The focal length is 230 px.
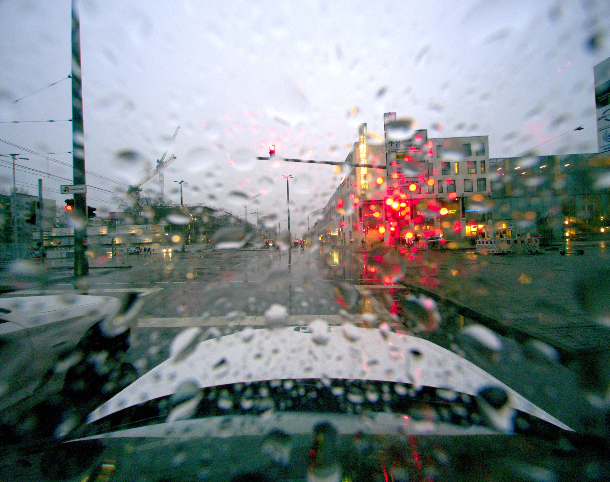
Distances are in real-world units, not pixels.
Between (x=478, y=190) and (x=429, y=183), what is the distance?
4421cm

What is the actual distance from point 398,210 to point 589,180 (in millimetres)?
39682

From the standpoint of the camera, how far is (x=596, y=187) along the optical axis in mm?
47334

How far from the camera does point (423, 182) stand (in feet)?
36.4

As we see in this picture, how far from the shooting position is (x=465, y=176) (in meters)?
10.4

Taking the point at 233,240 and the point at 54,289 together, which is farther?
the point at 233,240

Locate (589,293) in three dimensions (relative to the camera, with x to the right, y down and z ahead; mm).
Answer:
(6240, 1183, 5083)

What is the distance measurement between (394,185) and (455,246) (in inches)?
692

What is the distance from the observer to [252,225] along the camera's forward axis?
39.6m

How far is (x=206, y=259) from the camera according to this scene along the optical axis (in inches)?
1656

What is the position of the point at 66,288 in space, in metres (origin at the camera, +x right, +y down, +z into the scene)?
(-2.76, 0.55, 2.60)

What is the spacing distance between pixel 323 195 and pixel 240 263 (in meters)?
44.3

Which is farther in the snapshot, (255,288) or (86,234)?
(86,234)

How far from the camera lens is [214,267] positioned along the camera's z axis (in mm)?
13545

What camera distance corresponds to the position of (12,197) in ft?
31.5

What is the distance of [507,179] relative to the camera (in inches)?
1880

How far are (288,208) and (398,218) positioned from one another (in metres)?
23.4

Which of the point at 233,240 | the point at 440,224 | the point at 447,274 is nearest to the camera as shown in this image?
the point at 447,274

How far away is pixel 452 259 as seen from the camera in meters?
13.7

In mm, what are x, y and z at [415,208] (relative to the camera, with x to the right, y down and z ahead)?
(22602, -6518, 48763)

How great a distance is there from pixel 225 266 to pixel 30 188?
8.81 metres

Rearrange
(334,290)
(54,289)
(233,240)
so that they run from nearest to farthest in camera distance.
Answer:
(54,289) < (334,290) < (233,240)

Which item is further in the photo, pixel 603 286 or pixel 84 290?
pixel 603 286
